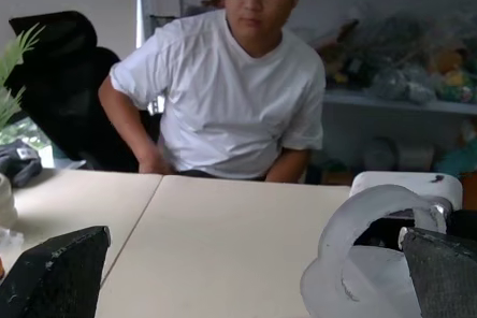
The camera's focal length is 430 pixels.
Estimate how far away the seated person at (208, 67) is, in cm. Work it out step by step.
Real size ≈ 48.3 cm
Opposite edges: (112, 67), (323, 67)
Size in the image = 323 − 112 = 211 px
Distance from the camera = focal length × real size / size in the image = 430 × 48.3 / 211 = 98.4 cm
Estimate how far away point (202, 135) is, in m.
0.988
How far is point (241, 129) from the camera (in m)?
0.975
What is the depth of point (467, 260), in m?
0.076
